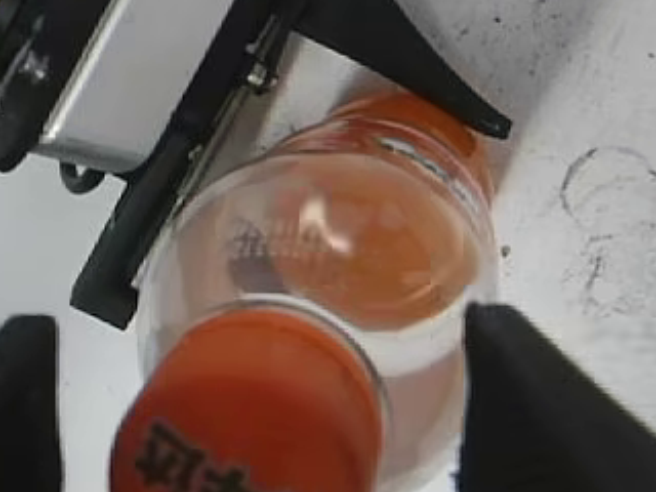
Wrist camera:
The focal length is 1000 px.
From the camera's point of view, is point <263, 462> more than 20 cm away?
No.

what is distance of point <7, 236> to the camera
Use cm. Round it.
37 cm.

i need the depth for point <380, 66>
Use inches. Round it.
11 in.

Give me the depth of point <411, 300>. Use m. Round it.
0.14 m.

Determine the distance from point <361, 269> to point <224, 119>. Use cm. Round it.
15 cm.

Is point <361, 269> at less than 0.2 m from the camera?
Yes.

